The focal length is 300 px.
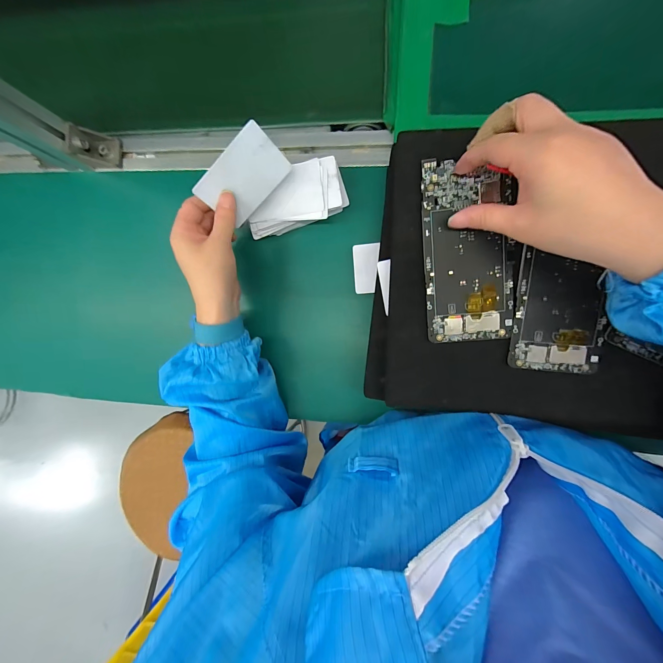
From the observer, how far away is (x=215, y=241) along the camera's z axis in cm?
28.9

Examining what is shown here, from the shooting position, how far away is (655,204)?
17.7 cm

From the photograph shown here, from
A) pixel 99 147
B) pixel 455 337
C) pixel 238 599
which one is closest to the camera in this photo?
pixel 238 599

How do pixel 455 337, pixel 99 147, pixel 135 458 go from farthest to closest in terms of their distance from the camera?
1. pixel 135 458
2. pixel 99 147
3. pixel 455 337

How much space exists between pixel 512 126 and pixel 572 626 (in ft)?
0.962

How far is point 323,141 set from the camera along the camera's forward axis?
1.205 feet

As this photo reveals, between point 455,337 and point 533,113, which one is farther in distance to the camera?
point 455,337

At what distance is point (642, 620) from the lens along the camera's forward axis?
0.142 m

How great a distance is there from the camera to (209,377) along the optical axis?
0.289 meters

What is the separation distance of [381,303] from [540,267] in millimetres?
137

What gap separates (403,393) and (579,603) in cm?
17.4

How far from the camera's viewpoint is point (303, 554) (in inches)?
7.81

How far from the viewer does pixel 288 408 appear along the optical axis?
36.9 centimetres

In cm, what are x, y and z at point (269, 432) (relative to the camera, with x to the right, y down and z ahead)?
(-6.7, 10.9, 32.8)

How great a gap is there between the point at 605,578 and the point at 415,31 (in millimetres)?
479

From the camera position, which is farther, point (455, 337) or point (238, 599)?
point (455, 337)

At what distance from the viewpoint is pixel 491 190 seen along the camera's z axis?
10.04 inches

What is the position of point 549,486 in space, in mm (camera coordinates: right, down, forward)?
(145, 103, 203)

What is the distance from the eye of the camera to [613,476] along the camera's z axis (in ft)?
0.704

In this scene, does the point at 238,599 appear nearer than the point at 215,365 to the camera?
Yes

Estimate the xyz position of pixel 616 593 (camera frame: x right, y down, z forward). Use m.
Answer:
(0.143, 0.131, 0.153)

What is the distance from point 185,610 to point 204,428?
0.141 meters

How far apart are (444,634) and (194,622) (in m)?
0.150
